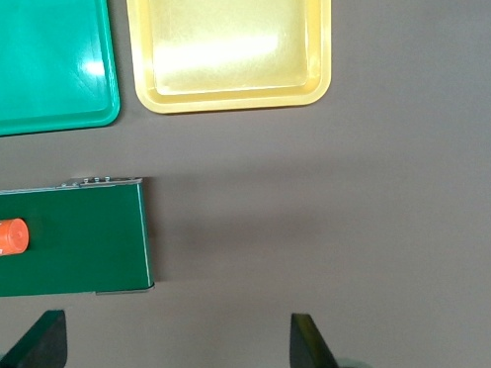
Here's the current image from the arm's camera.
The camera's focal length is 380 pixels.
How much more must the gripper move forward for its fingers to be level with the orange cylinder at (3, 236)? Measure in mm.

330 mm

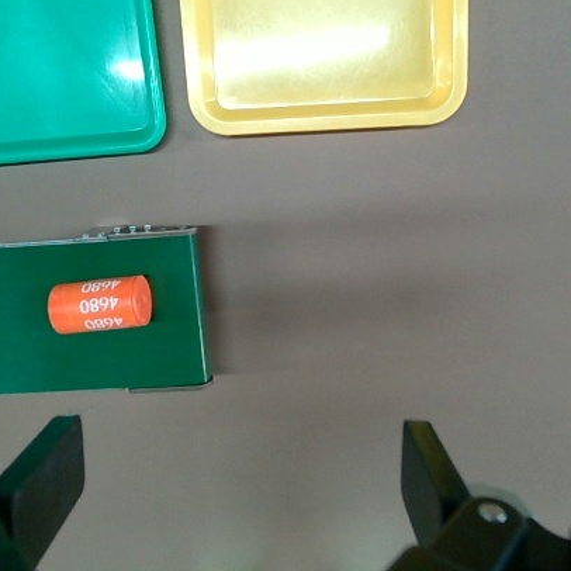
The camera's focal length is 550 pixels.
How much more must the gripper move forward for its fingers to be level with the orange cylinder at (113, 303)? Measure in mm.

326 mm

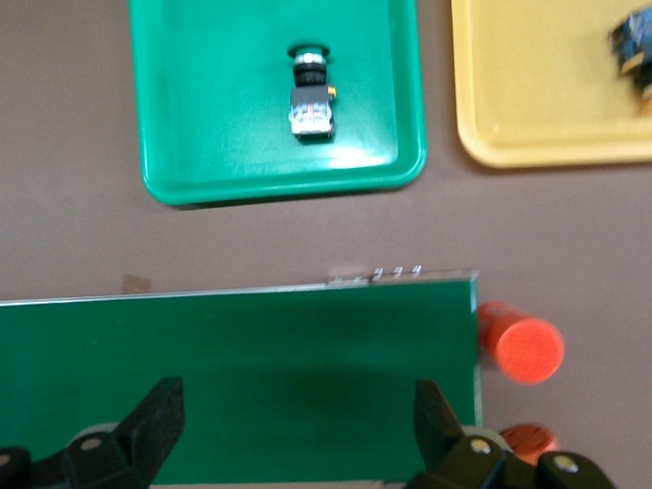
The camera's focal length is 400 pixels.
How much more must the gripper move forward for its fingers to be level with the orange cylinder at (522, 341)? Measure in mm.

112 mm

